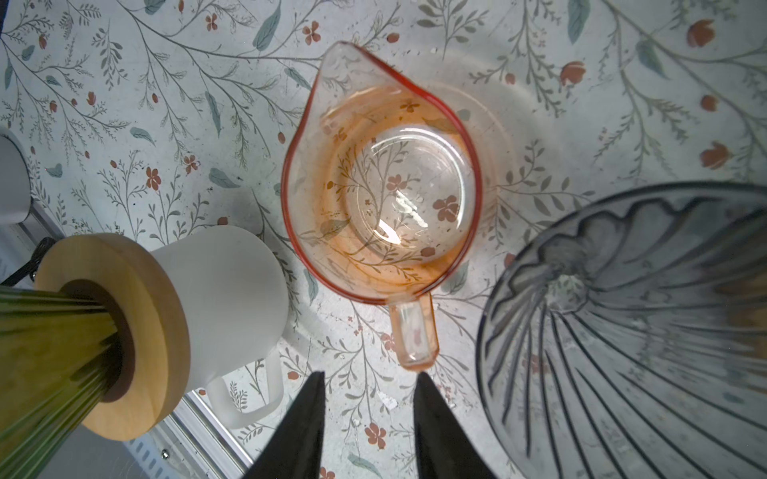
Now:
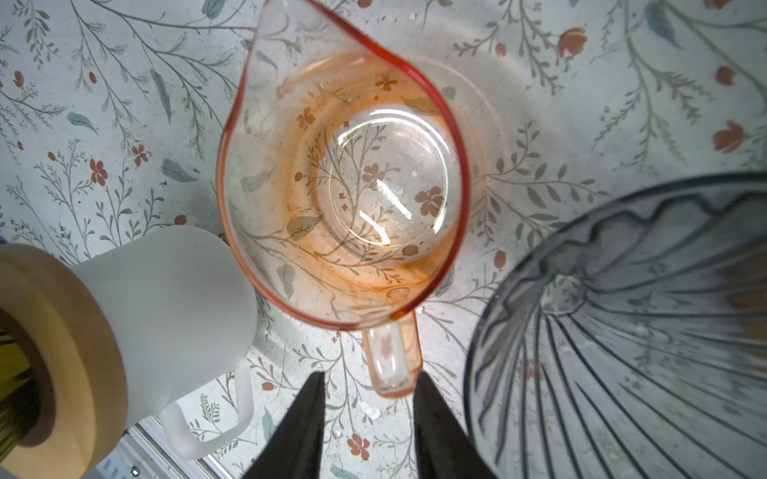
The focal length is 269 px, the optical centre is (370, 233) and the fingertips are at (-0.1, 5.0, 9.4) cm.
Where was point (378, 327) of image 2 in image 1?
[403, 303]
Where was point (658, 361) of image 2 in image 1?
[658, 352]
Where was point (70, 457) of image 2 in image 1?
[142, 411]
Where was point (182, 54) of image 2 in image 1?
[233, 79]
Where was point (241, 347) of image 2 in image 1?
[272, 336]
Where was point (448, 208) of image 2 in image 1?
[463, 215]
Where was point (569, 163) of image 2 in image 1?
[572, 177]
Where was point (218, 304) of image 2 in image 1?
[257, 295]
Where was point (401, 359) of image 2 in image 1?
[424, 335]
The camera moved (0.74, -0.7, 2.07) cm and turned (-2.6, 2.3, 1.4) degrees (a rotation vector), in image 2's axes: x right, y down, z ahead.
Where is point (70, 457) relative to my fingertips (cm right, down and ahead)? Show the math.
In image 1: (142, 411)
Lens distortion: small
With the camera's turn undone = (142, 411) rotated by (2.6, -2.3, -1.4) degrees = (134, 405)
Shift in x = 134 − 70 = 64 px
Pixels from centre = 134 − 370 = -236 px
Depth = (focal length × move right − pixels from centre × move ahead) / shift = (269 × 0.74 − (-236) × 2.07) / 64 = (199.06 − (-488.52)) / 64 = 687.58 / 64 = 10.7 cm
Right of the camera ≈ -12.0 cm
Down from the camera ≈ 8.4 cm
From the fingertips = (right, down, depth) − fingertips = (-12.0, 8.4, 10.7) − (-0.1, 5.0, 9.4) = (-11.9, 3.4, 1.3) cm
Would closing now pinch that exact spot? no
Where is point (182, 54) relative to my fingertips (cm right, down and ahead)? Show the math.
In image 1: (233, 79)
Lens distortion: small
With the camera's turn undone = (233, 79) rotated by (2.6, -2.3, -1.4) degrees = (211, 62)
Shift in x = 211 − 182 = 29 px
Pixels from centre = 211 − 370 = -159 px
Depth = (focal length × move right − pixels from centre × move ahead) / shift = (269 × 0.74 − (-159) × 2.07) / 29 = (199.06 − (-329.13)) / 29 = 528.19 / 29 = 18.2 cm
Right of the camera ≈ -12.7 cm
Down from the camera ≈ -11.4 cm
From the fingertips = (right, down, depth) − fingertips = (-12.7, -11.4, 18.2) − (-0.1, 5.0, 9.4) = (-12.6, -16.4, 8.8) cm
Would closing now pinch that exact spot? no
